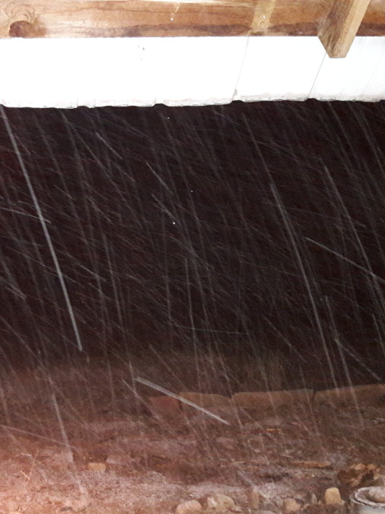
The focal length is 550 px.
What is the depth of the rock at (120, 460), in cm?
460.0
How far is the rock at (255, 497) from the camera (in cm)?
380.0
